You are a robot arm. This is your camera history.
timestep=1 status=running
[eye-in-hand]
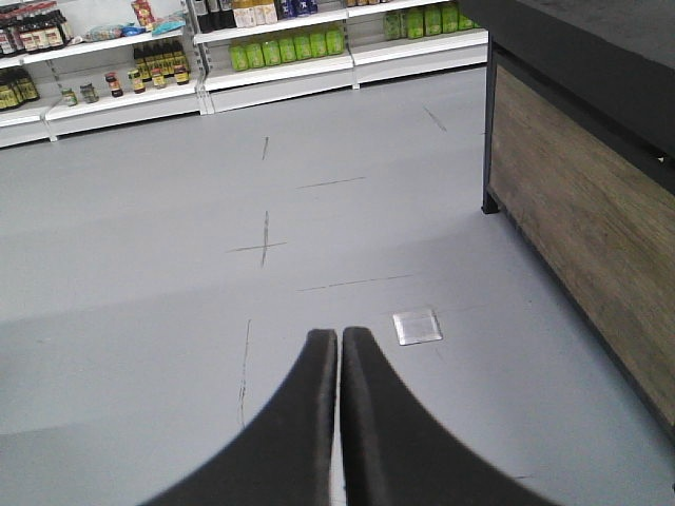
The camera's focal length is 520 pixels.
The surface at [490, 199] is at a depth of 6 feet.
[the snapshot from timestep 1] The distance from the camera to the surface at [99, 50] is 11 feet.
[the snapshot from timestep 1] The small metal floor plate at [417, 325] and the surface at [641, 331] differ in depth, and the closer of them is the surface at [641, 331].
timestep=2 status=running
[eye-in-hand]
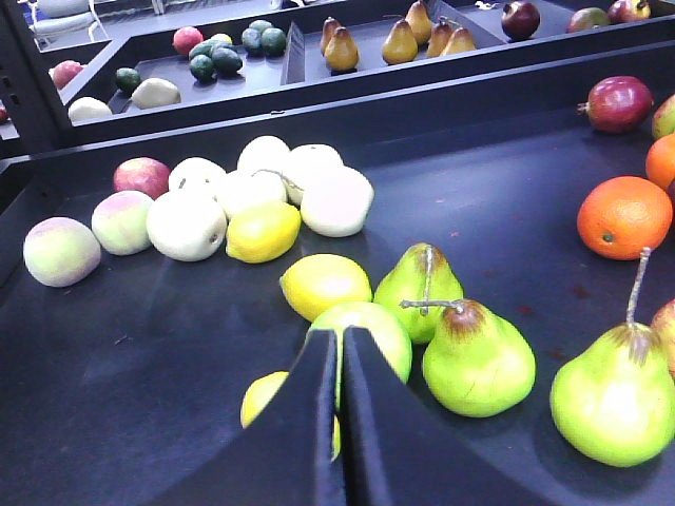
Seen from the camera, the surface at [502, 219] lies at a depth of 2 feet.
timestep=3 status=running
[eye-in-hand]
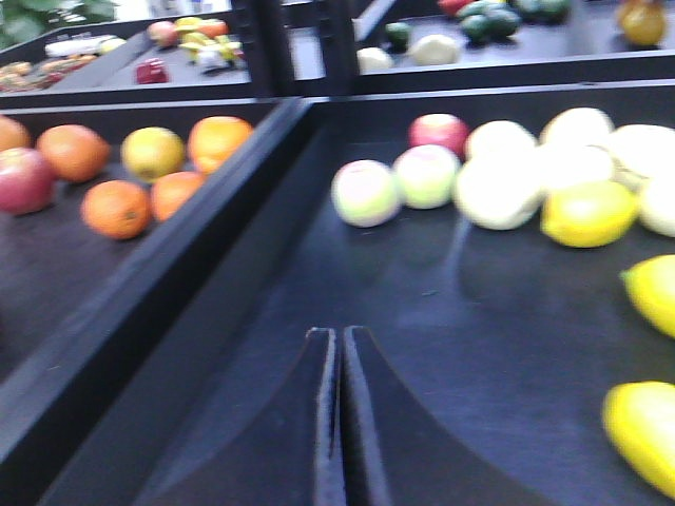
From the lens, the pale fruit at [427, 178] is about 2 feet away.
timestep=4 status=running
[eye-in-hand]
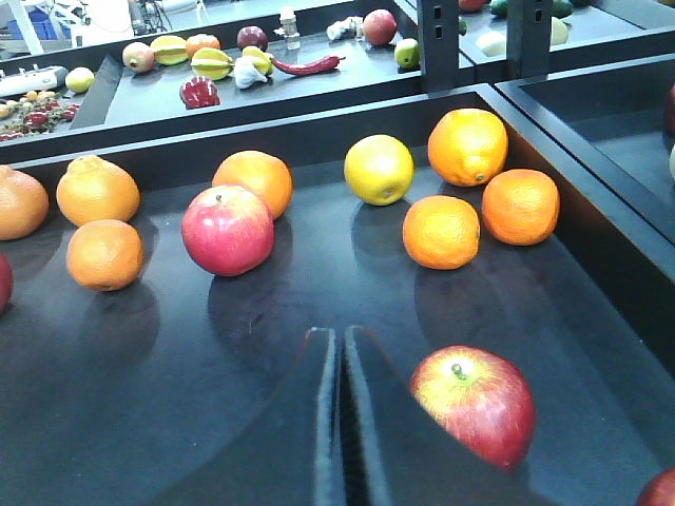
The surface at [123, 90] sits 4 feet from the camera.
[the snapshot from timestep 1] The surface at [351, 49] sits 11 feet from the camera.
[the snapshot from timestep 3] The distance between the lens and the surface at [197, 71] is 4 feet.
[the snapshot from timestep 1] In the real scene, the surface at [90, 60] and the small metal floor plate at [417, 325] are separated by 10 feet, point to point.
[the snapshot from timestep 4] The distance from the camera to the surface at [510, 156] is 2 feet.
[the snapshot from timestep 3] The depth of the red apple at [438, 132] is 2 feet.
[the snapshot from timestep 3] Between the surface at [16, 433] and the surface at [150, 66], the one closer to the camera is the surface at [16, 433].
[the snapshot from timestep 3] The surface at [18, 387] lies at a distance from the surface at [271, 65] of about 2 feet.
